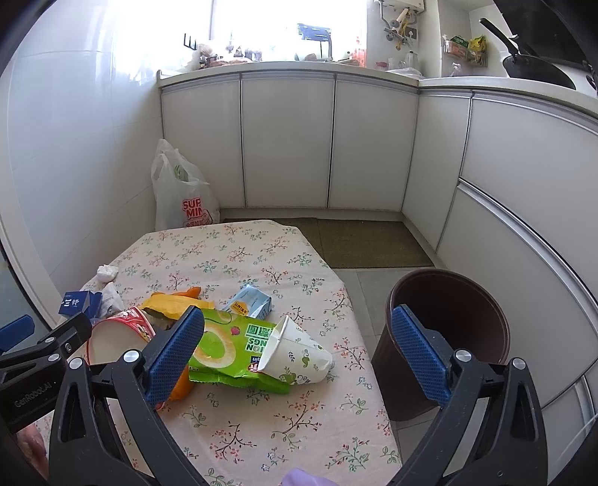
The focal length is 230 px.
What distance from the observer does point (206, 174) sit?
1.02m

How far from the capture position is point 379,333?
0.63 meters

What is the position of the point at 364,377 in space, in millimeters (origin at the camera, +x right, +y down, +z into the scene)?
(90, 185, 272)

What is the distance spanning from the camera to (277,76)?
0.79m

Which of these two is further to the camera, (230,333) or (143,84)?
(143,84)

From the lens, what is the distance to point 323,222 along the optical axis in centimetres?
118.6

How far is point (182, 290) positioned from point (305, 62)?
951 millimetres

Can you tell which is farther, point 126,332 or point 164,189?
point 164,189

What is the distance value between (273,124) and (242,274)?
2.441 ft

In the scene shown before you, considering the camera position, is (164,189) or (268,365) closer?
(268,365)

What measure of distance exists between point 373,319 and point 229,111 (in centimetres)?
100.7

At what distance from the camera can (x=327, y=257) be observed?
94.1 cm

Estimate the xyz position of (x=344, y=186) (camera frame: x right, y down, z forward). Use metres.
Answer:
(0.223, -0.279, 1.087)

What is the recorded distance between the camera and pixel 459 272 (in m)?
0.66

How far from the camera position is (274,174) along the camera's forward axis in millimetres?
1046

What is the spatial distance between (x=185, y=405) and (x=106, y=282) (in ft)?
1.22

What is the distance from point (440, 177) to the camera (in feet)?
2.52

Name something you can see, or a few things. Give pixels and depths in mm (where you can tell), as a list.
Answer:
- mat [370, 243]: 1039 mm
- small blue packet [249, 303]: 355 mm
- tipped white paper cup [295, 353]: 256 mm
- brown bin [449, 337]
- green bag [228, 348]: 264 mm
